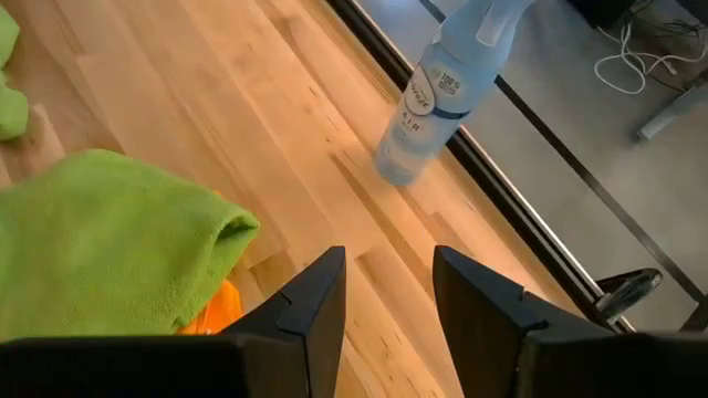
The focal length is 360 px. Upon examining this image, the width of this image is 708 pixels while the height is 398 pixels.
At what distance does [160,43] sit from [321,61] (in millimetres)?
188

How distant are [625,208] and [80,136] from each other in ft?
6.763

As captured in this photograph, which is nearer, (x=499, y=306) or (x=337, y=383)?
(x=499, y=306)

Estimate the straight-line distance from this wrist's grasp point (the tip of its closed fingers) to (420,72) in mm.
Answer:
214

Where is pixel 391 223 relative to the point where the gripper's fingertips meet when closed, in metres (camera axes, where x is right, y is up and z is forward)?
(0.022, -0.007, 0.275)

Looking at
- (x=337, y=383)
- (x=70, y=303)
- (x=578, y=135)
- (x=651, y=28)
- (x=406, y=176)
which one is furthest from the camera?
(x=651, y=28)

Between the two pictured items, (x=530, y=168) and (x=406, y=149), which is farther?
(x=530, y=168)

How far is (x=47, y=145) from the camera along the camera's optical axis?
333mm

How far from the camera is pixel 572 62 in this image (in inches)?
83.72

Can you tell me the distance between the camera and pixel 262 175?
37.3 cm

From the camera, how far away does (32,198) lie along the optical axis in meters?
0.270

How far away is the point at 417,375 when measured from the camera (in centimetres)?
32.3

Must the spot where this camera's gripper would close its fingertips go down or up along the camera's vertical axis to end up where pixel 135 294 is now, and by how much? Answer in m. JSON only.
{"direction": "down", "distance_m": 0.048}

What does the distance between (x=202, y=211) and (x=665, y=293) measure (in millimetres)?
1951

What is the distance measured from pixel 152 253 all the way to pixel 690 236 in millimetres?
2298

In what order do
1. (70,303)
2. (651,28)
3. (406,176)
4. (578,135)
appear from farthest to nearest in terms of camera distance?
(651,28), (578,135), (406,176), (70,303)

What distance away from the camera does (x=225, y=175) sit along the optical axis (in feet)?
1.190

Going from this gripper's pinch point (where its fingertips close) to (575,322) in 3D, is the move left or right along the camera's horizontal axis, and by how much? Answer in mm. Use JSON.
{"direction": "right", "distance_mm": 27}

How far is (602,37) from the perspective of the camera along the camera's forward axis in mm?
2318

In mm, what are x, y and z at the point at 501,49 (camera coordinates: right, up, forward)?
(95, 102, 241)

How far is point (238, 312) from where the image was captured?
0.999ft

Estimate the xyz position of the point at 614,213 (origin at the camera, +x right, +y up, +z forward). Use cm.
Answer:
(119.1, -6.6, 167.1)

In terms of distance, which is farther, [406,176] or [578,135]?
[578,135]

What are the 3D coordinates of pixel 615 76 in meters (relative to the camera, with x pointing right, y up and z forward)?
(1.552, 0.750, 2.165)

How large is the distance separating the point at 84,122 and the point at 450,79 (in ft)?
1.150

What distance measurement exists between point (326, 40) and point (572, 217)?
1.520m

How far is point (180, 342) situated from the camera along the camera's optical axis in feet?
0.114
